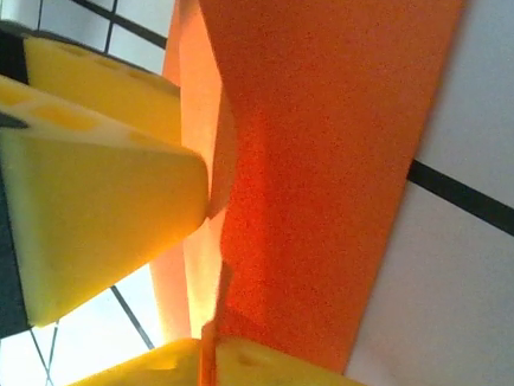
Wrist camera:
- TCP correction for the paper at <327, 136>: right 2.7 centimeters; up 3.7 centimeters
